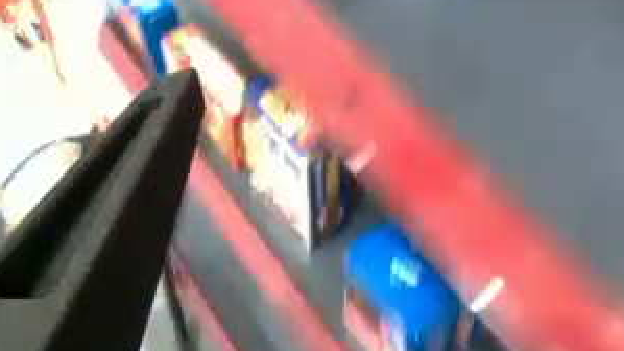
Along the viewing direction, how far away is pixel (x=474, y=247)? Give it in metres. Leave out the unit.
0.26
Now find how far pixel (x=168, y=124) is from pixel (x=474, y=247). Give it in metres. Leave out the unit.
0.18
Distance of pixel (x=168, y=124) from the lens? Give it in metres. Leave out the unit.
0.11
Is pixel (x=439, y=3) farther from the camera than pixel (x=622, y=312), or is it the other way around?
pixel (x=439, y=3)
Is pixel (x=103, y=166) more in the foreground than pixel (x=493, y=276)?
Yes.
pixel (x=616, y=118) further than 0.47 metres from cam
No.
